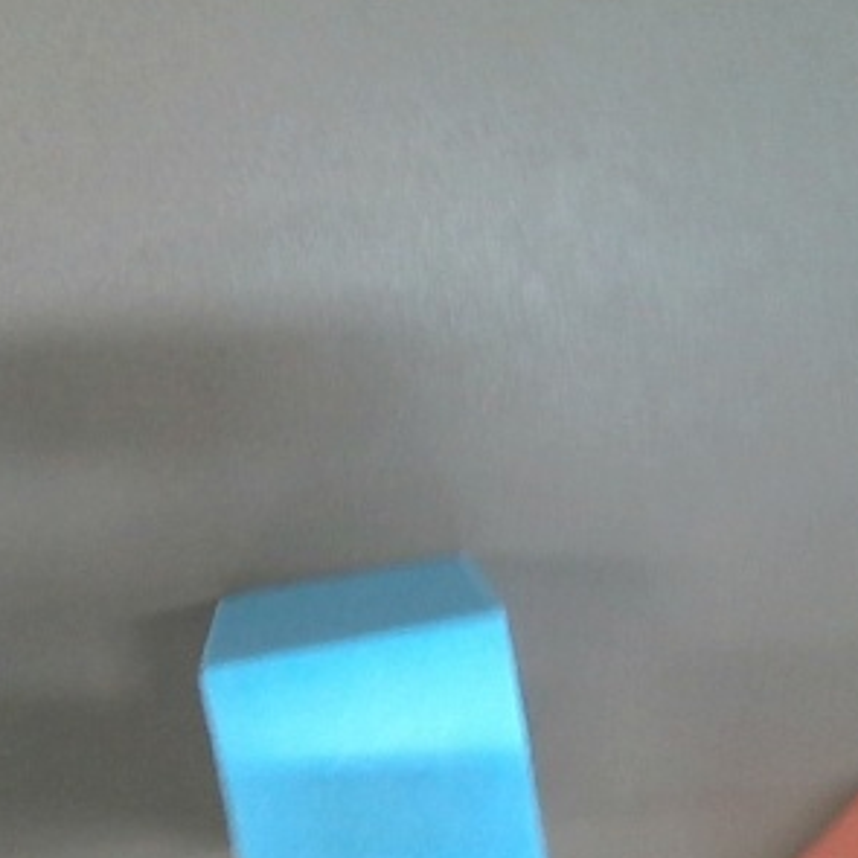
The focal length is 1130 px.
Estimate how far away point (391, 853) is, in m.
0.22
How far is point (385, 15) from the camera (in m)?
0.24
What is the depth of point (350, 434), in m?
0.26
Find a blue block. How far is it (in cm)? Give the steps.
Location: (365, 696)
Edges: (223, 781), (524, 730)
Apparent size = sqrt((524 - 223)^2 + (781 - 730)^2) = 305 px
Actual size: about 5.8 cm
Depth = focal length * actual size / apparent size = 1130 * 5.8 / 305 = 21.5 cm
